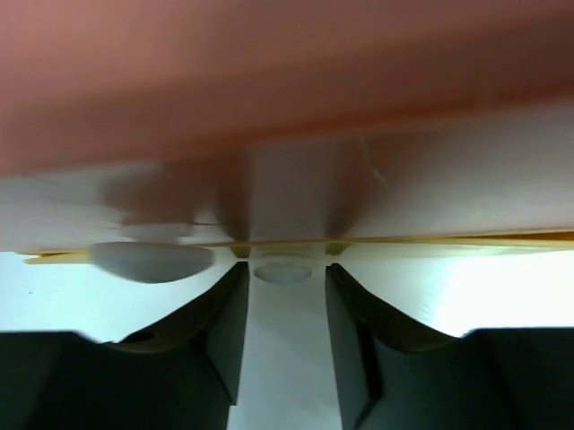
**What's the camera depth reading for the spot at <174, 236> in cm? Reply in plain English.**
Estimated at 12.9 cm.

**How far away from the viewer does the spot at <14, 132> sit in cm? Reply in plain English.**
Around 6.4 cm.

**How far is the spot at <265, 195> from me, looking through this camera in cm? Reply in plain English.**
About 8.3 cm from the camera.

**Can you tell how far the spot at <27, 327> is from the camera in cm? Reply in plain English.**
Approximately 21.5 cm.

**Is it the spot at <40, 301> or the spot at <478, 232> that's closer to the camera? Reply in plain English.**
The spot at <478, 232>.

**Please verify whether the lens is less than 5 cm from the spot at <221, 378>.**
Nope.

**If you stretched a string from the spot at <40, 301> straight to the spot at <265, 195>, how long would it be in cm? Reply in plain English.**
20.7 cm

